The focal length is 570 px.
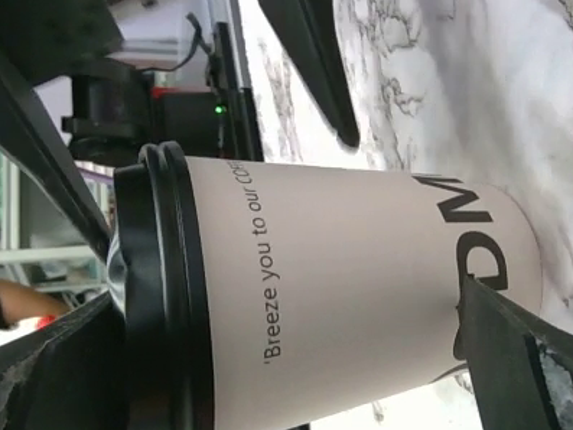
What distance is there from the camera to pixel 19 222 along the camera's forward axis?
221.1 cm

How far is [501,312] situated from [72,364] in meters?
0.086

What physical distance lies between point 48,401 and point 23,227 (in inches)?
94.95

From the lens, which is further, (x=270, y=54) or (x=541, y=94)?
(x=270, y=54)

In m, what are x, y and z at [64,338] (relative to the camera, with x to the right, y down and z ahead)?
(-0.041, 0.023, 0.107)

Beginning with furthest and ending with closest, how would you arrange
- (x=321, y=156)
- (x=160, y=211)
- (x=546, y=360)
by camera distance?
(x=321, y=156) > (x=160, y=211) > (x=546, y=360)

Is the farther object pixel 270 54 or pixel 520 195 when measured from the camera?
pixel 270 54

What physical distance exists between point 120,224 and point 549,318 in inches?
4.90

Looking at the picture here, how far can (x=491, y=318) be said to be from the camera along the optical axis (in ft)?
0.395

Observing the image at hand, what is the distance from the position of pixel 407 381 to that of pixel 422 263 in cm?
3.5

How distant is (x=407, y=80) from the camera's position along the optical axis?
23.6cm

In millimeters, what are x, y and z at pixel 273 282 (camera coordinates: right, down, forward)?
(-3, 15, 129)

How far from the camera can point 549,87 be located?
0.525ft

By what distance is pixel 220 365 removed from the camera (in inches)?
4.84

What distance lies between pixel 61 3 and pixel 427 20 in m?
0.132

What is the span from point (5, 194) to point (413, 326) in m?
2.348

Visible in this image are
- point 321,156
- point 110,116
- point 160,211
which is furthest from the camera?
point 110,116

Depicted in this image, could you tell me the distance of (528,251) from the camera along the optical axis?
16.4 centimetres

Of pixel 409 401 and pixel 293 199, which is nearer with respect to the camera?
pixel 293 199

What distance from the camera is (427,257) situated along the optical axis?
148mm

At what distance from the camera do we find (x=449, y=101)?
8.19 inches

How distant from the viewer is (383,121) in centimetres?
25.9

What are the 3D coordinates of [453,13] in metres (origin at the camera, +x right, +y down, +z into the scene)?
(0.061, -0.073, 0.202)
